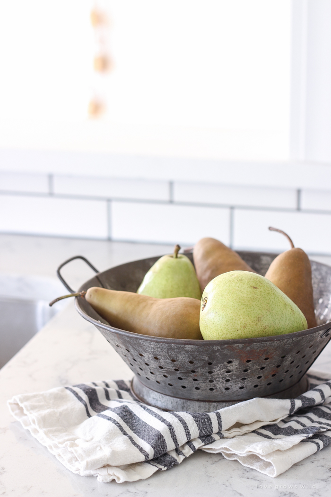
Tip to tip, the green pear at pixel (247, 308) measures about 9.1 cm.
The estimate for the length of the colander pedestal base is 16.5 cm.
